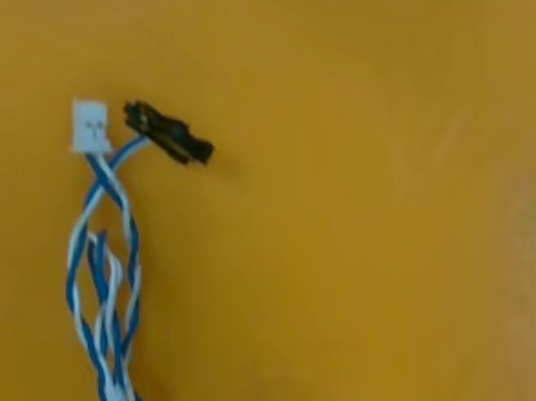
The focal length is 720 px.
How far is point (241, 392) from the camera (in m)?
0.138
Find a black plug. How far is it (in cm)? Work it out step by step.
Position in the image: (166, 133)
Opposite edges: (128, 104), (206, 161)
Size in the image = sqrt((206 - 128)**2 + (161 - 104)**2) = 97 px
Actual size ~ 1.6 cm
Depth = focal length * actual size / size in the image = 720 * 1.6 / 97 = 11.9 cm
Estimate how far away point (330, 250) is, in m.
0.129
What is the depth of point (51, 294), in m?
0.131
